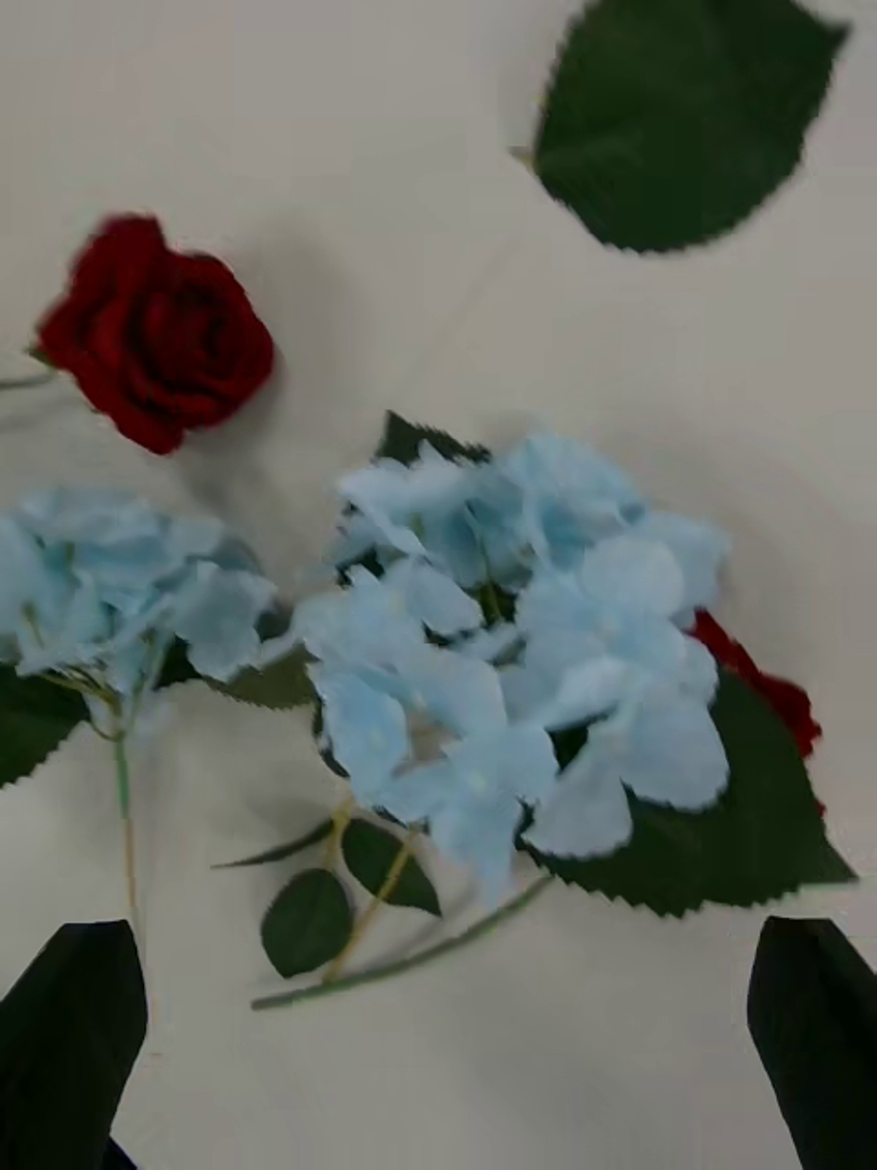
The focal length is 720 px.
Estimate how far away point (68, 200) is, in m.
0.346
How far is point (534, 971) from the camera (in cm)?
32.3
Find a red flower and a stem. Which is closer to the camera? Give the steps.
Red flower: at (150, 339), depth ≈ 27.8 cm
Stem: at (538, 887), depth ≈ 31.7 cm
Comparison: 27.8 < 31.7
Answer: red flower
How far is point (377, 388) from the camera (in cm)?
30.9
